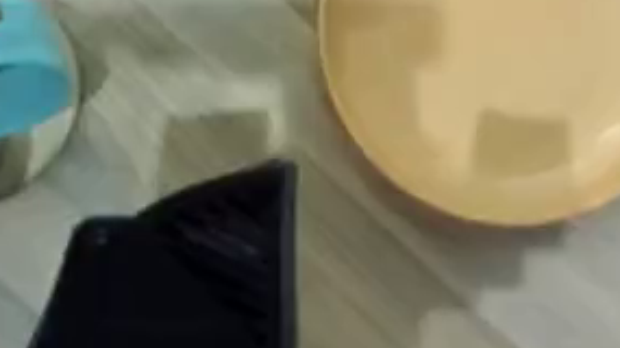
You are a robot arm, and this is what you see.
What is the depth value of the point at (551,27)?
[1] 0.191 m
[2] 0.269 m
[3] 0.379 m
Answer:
[3] 0.379 m
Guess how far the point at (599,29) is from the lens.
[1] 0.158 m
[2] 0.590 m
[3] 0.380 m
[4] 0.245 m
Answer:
[3] 0.380 m
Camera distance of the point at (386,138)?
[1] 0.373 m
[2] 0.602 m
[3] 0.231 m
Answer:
[1] 0.373 m
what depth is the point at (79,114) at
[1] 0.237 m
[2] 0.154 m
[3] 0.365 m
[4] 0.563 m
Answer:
[3] 0.365 m
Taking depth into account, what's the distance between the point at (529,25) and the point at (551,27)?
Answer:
0.011 m
